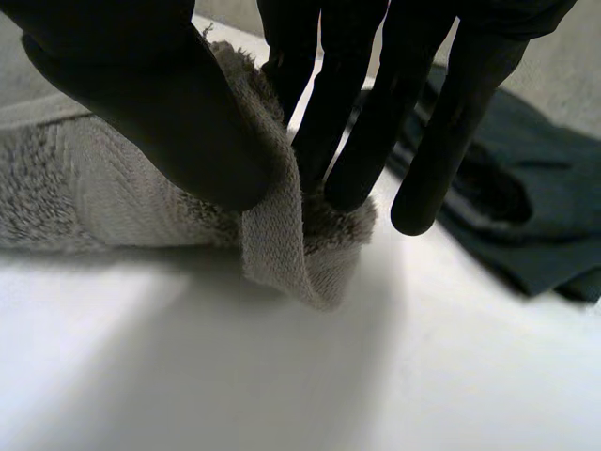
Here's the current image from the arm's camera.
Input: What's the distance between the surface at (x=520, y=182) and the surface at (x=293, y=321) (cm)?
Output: 15.8 cm.
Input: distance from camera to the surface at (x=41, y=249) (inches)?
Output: 5.5 in.
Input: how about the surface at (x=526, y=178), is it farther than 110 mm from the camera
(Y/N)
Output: Y.
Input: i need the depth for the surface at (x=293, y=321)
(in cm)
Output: 15.0 cm.
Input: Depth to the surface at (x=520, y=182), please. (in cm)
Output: 21.3 cm.
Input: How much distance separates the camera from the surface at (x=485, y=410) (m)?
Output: 0.146 m.
